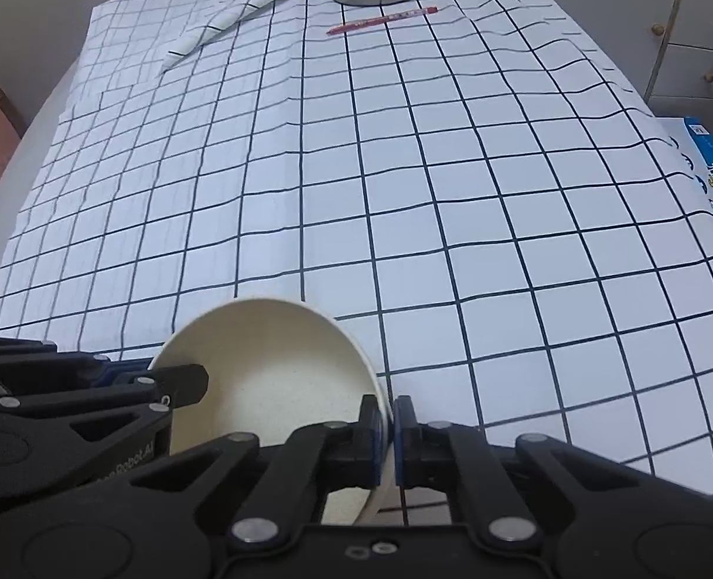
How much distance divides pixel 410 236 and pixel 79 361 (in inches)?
8.19

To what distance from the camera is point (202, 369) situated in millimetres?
179

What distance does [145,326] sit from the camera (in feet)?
0.928

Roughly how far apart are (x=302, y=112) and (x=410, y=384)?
0.852ft

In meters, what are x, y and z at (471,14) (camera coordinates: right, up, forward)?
(0.125, 0.317, 0.415)

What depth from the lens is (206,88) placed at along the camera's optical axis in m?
0.421

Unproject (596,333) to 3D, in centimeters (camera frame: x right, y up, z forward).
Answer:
(14.0, -2.5, 22.7)

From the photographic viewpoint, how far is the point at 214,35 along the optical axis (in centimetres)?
47.6

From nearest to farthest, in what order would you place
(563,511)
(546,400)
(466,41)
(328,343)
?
(563,511)
(328,343)
(546,400)
(466,41)

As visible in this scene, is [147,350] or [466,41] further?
[466,41]

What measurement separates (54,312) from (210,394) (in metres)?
0.232

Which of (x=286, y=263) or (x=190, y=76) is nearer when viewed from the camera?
(x=286, y=263)

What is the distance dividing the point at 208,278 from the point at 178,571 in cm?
26.5

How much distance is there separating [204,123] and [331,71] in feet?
0.438

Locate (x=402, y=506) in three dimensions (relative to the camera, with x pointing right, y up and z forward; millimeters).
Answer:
(22, -109, 198)

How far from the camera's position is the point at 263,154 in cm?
34.4

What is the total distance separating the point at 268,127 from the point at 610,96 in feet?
1.006

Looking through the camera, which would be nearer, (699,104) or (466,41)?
(466,41)

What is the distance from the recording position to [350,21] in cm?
44.4

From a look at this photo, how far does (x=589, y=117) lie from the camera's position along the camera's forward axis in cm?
31.0

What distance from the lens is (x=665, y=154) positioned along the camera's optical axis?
275mm

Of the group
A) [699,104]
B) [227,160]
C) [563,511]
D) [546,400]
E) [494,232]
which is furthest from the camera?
[699,104]

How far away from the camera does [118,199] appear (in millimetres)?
356
